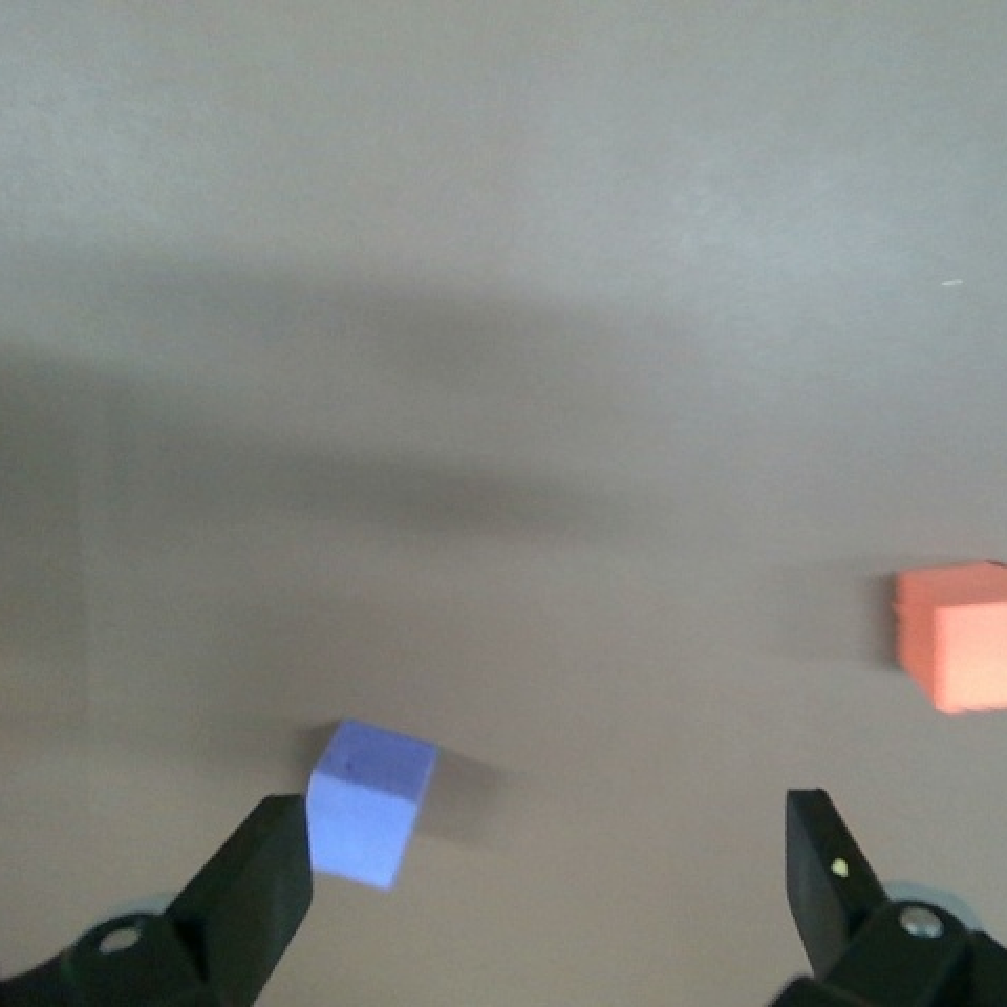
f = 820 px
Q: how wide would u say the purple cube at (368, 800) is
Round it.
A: 6 cm
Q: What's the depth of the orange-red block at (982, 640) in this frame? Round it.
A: 41 cm
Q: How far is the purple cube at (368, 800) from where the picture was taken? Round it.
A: 44 cm
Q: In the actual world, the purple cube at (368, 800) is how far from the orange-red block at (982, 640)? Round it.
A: 33 cm
